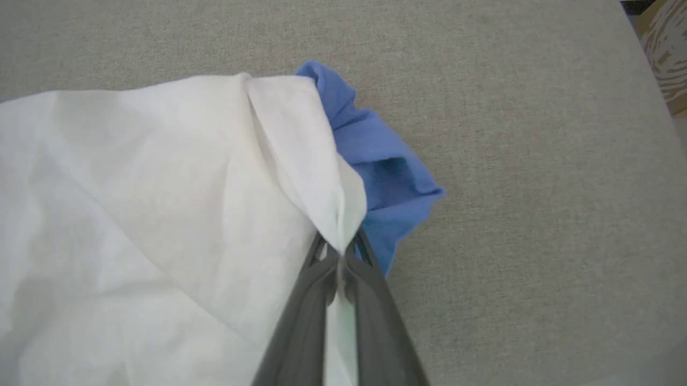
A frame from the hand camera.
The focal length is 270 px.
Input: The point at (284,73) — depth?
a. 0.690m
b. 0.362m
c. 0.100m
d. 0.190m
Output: d
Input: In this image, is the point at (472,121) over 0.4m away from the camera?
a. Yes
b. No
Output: b
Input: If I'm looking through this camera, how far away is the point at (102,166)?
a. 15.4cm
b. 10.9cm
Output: a
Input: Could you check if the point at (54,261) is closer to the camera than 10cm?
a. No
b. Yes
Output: a
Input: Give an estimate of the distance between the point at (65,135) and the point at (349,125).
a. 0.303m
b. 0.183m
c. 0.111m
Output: b
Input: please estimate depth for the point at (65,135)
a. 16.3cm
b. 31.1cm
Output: a
